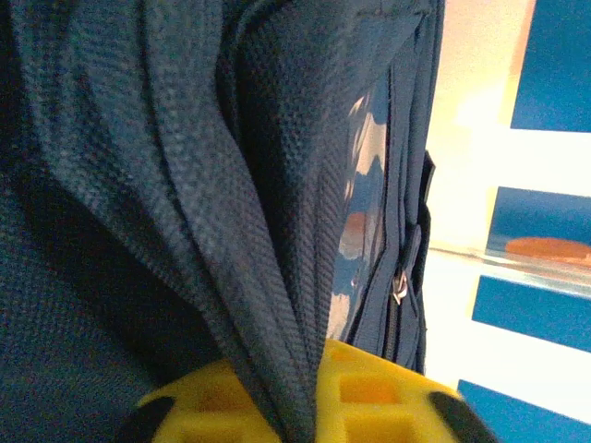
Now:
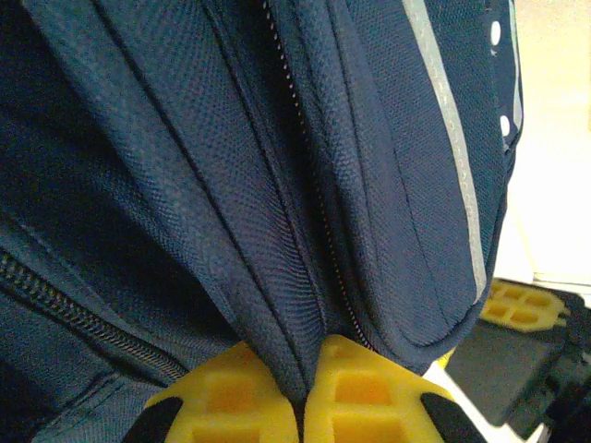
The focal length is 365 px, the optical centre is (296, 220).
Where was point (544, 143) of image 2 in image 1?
[453, 122]
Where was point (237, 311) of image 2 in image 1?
moved
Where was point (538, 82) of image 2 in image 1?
[460, 53]
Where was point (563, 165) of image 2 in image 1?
[467, 146]
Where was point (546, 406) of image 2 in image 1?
out of view
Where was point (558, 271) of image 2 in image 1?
[441, 235]
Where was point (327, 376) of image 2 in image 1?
on the gripper
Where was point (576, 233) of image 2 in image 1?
[464, 207]
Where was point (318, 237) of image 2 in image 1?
moved
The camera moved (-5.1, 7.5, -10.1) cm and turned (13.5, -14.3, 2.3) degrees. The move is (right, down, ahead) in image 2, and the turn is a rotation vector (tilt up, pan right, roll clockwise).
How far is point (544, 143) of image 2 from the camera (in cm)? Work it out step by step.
Match in image 1: (453, 122)
Lens distortion: small
Corrected for the turn = (453, 122) rotated by (-13.5, 14.3, -2.3) degrees = (564, 194)
Disparity in y = 194 − 143 = 51 px
Pixels from centre = 194 − 220 = -26 px
Depth = (focal length × move down − pixels from centre × move ahead) ÷ disparity = (365 × 7.5 − (-26) × (-10.1)) ÷ 51 = (2737.5 − 262.6) ÷ 51 = 2474.9 ÷ 51 = 48.5 cm
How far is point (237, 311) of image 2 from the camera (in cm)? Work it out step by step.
Match in image 1: it moved, so can't triangulate
Depth by eye ≈ 6.5 cm
